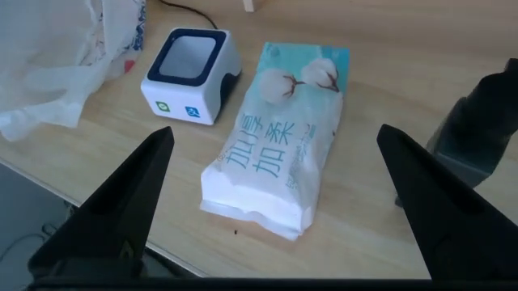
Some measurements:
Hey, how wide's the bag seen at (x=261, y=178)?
10.0 centimetres
